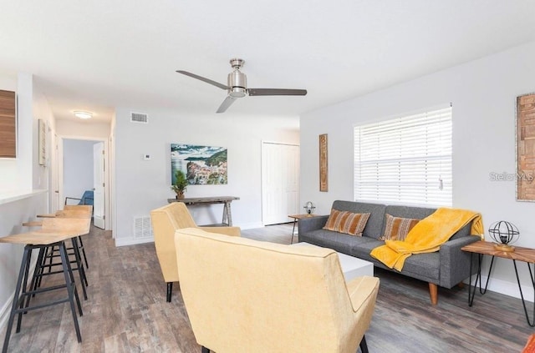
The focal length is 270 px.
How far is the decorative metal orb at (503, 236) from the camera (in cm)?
256.4
